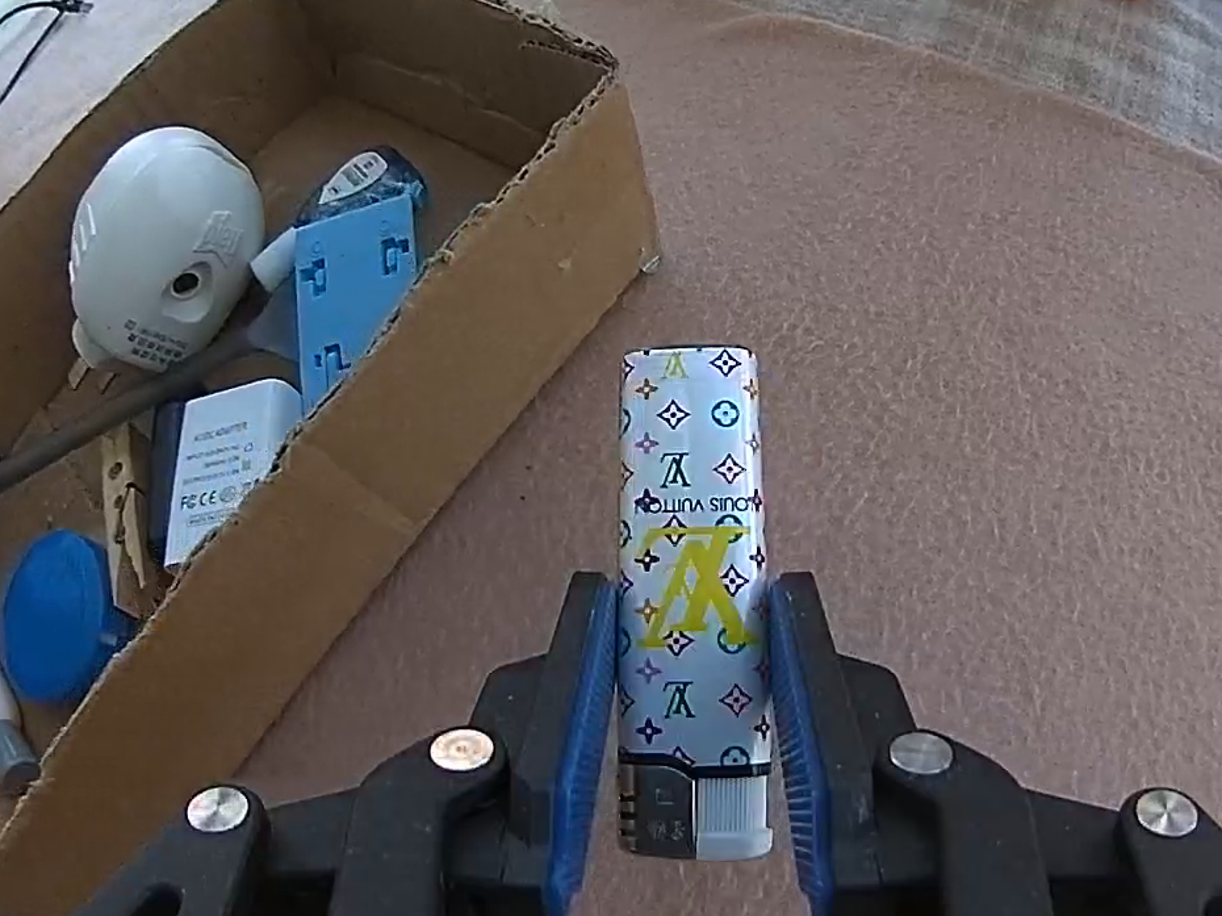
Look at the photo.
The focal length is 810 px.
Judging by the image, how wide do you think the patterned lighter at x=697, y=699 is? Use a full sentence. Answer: The estimated width of the patterned lighter at x=697, y=699 is 2.0 cm.
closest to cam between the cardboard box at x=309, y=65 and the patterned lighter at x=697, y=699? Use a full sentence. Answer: Of the cardboard box at x=309, y=65 and the patterned lighter at x=697, y=699, the camera is closer to the patterned lighter.
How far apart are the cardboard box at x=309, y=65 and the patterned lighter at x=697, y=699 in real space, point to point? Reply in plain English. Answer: Straight-line distance, the cardboard box at x=309, y=65 to the patterned lighter at x=697, y=699: 26.1 cm.
